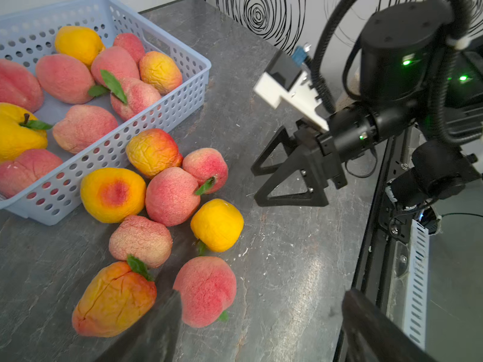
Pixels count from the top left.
Measuring sideways from the pink peach @ [26, 170], which edge of the frame, left or right, could a ruler reach in the shortest distance?
[A] right
[B] left
-> [B]
If this photo were placed immediately to the left of another photo, would the orange peach @ [87, 122] be closer to the join than to this photo's outer edge?
[A] no
[B] yes
-> [A]
